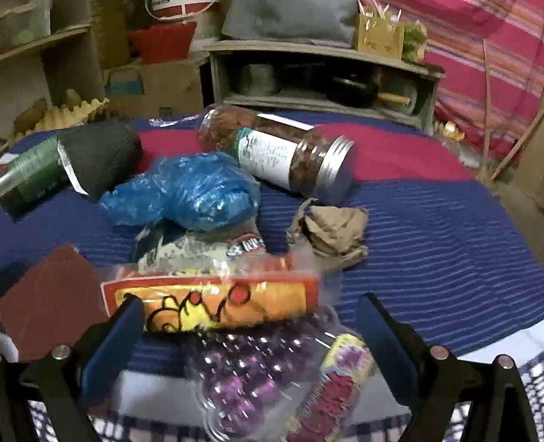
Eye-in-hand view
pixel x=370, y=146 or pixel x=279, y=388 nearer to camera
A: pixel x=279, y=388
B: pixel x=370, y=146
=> A
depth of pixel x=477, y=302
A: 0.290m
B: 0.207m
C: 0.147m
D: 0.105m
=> C
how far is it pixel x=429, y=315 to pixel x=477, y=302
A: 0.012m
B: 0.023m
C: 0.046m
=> C
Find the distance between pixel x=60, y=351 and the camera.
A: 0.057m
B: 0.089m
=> A
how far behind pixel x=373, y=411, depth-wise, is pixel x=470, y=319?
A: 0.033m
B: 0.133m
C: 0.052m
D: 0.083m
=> A
